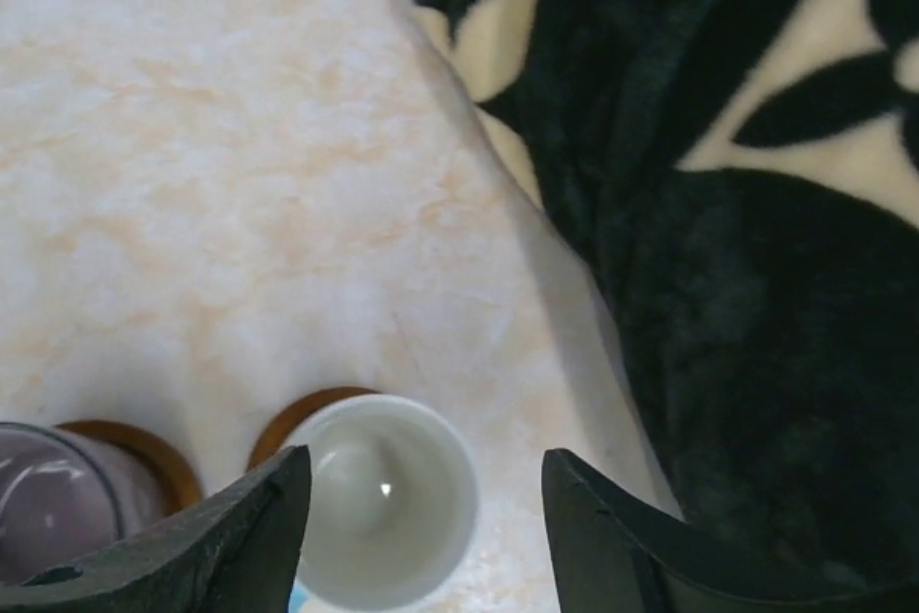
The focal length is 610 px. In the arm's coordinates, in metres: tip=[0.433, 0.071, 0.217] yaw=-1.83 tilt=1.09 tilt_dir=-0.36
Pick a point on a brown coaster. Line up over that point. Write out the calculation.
Brown coaster: at (169, 467)
Going straight down, the gripper lands at: (366, 489)
Gap right in the image ≈ -0.101 m
Gap up in the image ≈ 0.009 m
Image right, in the arm's axes = (cos(yaw), sin(yaw)) = (cos(-1.83), sin(-1.83)) = (-0.256, -0.967)
Image up, in the arm's axes = (-sin(yaw), cos(yaw)) = (0.967, -0.256)
Move = gap right × image right + gap up × image up = -0.101 × (-0.256, -0.967) + 0.009 × (0.967, -0.256) = (0.035, 0.095) m
Goal = tip + move = (0.433, 0.071) + (0.035, 0.095) = (0.468, 0.166) m
Distance to move = √(0.035² + 0.095²) = 0.101 m
Already lined up (within 0.02 m)? 0.101 ≥ 0.02, so no
